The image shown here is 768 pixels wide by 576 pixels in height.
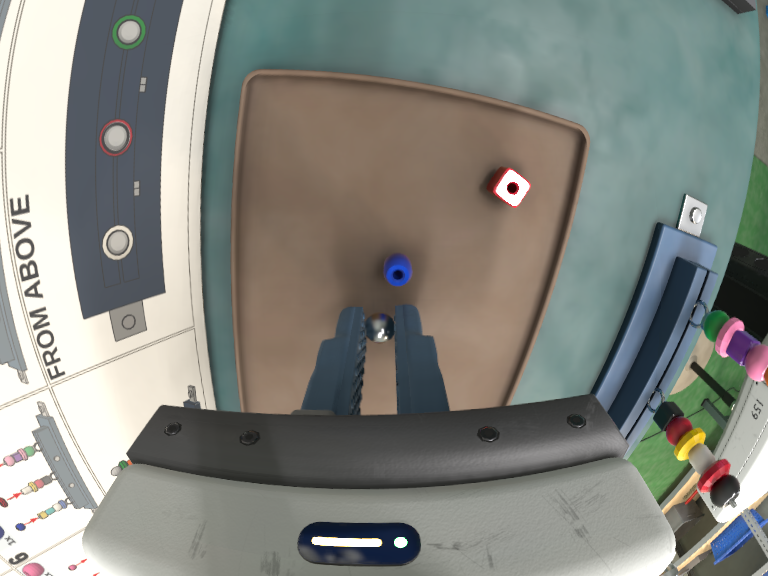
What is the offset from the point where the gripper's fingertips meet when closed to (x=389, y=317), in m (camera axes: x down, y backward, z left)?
(-0.004, 0.007, -0.004)

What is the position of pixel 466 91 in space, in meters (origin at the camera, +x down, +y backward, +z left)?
(-0.088, -0.138, -0.037)

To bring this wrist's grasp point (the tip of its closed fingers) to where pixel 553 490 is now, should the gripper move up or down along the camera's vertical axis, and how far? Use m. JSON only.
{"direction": "down", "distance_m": 0.018}

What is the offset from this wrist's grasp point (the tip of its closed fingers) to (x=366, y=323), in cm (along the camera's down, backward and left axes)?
(-0.1, 0.7, 0.6)

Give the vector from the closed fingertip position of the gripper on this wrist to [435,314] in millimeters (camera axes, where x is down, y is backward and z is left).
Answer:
(-4, -13, -28)

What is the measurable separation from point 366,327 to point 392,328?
11 mm

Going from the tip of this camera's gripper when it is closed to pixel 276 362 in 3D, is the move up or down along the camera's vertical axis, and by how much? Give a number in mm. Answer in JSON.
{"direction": "down", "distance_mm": 25}

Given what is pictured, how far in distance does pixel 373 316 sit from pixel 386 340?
12 mm

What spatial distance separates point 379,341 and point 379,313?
0.041 feet

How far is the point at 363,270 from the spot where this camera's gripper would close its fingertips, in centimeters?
2.7

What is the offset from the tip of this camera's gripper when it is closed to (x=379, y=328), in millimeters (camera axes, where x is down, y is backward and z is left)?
(0, 12, 0)

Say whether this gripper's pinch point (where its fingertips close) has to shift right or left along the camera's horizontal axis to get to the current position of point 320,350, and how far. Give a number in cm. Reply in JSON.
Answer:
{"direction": "left", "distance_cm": 2.1}

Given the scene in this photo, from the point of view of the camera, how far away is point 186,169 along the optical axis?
0.14 meters

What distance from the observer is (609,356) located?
18.6cm

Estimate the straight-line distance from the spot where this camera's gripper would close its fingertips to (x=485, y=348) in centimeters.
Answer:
6.2

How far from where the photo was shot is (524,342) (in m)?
0.18

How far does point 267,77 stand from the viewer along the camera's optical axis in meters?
0.13

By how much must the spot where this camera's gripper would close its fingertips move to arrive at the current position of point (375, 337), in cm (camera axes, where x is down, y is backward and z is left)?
(0.5, 1.1, 0.2)

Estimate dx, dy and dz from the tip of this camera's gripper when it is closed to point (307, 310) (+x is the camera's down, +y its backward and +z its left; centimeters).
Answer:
(-0.6, -1.3, 3.7)

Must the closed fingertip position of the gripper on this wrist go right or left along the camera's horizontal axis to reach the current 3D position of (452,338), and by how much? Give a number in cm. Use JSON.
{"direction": "right", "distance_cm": 3.8}
